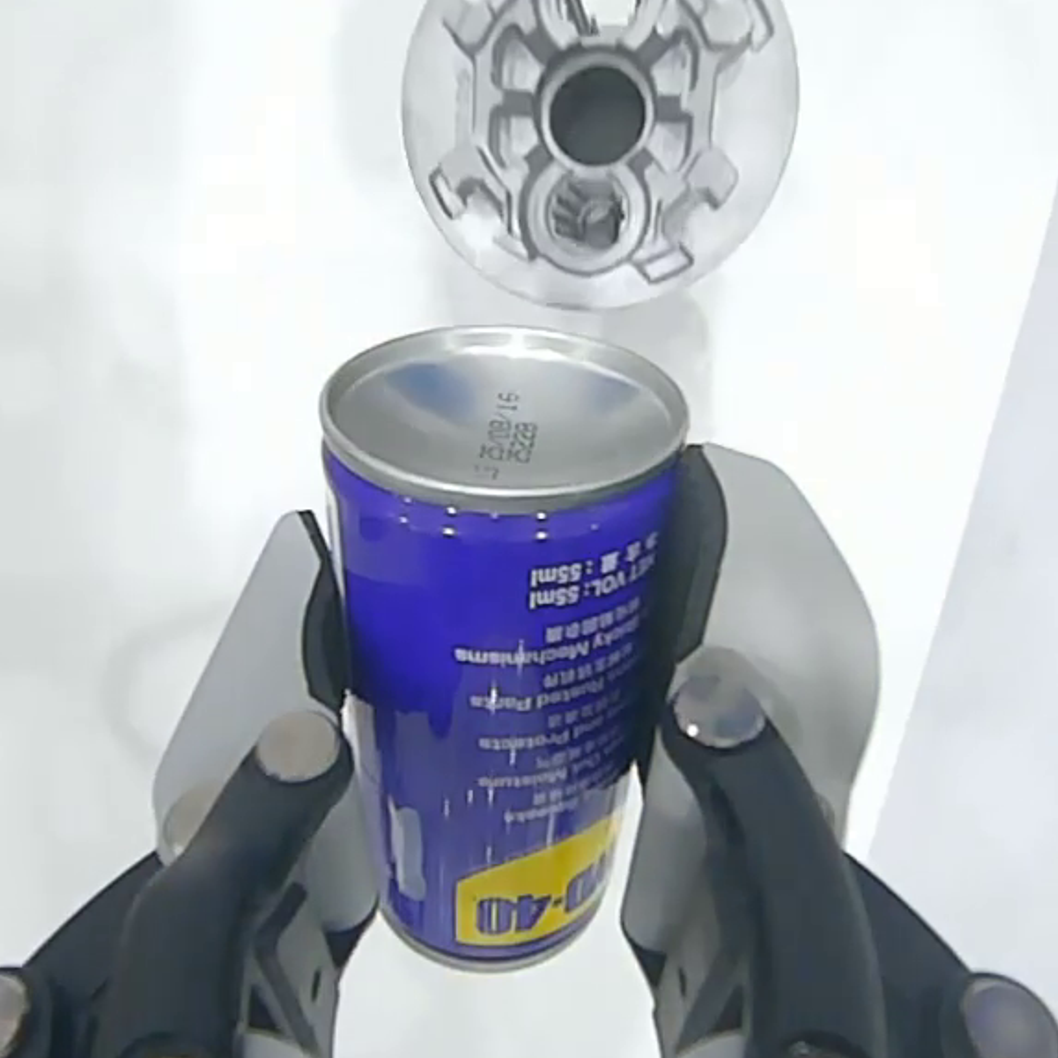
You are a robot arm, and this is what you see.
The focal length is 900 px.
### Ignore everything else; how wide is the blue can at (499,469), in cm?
roughly 3.5 cm

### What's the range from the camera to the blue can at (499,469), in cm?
Depth: 9.4 cm.

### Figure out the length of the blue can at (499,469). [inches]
3.2 in.

